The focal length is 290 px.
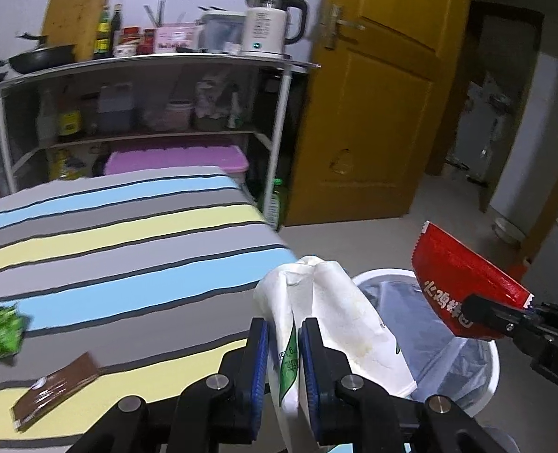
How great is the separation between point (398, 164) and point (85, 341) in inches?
58.78

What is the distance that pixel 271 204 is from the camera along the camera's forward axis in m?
1.199

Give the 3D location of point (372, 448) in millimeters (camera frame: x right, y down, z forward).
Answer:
(21, 50, 48)

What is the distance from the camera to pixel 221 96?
3.613 ft

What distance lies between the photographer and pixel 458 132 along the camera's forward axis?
254.3 centimetres

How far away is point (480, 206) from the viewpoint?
7.130ft

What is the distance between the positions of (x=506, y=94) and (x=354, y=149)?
9.658 feet

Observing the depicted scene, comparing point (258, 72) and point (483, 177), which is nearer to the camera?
point (258, 72)

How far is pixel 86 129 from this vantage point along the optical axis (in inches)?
38.56

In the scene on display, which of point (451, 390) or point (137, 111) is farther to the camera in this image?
point (137, 111)

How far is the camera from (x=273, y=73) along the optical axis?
1219 mm

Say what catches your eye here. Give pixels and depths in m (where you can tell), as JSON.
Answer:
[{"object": "yellow door", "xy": [379, 74], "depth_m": 1.047}, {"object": "crumpled white paper bag", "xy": [337, 317], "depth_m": 0.115}, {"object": "brown flat wrapper", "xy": [56, 392]}, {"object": "striped bed", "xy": [103, 252], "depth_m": 0.276}, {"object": "kettle", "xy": [271, 23], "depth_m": 0.740}]

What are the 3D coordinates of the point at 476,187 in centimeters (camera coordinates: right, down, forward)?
(229.3, -51.1, 277.3)

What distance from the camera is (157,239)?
30.9 centimetres

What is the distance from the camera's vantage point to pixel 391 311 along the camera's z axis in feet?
1.337

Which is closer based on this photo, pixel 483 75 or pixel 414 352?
pixel 414 352

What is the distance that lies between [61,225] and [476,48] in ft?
11.122

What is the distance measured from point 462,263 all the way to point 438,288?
0.026 metres
